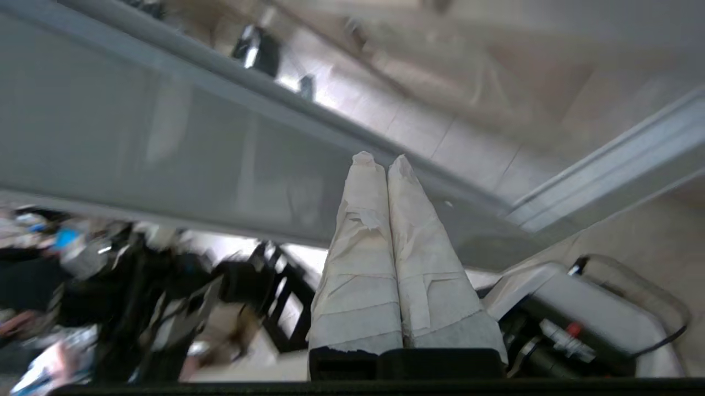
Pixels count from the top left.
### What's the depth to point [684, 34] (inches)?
11.8

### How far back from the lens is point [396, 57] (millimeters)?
1267

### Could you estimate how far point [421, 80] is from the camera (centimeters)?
117.7

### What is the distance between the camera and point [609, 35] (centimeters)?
33.9

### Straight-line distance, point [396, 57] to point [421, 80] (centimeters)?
15.9

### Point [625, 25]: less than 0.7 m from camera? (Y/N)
Y

